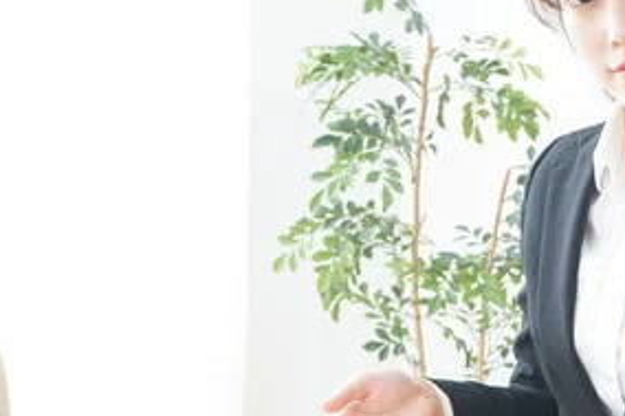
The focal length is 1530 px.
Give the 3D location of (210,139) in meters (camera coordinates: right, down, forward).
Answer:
(-0.24, -0.16, 3.55)

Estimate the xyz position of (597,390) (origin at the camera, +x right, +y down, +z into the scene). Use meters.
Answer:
(0.32, 0.20, 1.69)

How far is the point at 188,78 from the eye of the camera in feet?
11.5

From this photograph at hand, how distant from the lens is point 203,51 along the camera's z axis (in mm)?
3514

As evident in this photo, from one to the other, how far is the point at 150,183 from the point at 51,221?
0.27 meters

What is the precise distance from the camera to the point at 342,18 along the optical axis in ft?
12.8

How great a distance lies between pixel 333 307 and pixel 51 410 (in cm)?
64

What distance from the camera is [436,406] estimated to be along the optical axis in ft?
5.37

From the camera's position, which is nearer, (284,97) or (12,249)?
(12,249)

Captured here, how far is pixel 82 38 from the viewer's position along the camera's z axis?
3295 mm

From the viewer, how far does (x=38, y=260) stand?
3253mm

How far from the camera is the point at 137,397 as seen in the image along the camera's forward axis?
3.44m

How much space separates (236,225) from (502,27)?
0.85 metres

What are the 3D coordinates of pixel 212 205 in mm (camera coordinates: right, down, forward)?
(-230, -5, 3551)

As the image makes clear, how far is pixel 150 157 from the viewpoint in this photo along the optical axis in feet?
11.3

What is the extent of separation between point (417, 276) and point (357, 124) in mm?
357

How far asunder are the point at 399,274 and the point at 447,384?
62.8 inches

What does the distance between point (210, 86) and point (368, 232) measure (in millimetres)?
560

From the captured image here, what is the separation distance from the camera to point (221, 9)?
3.54 metres

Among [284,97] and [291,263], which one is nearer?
[291,263]

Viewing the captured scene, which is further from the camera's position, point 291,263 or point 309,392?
point 309,392
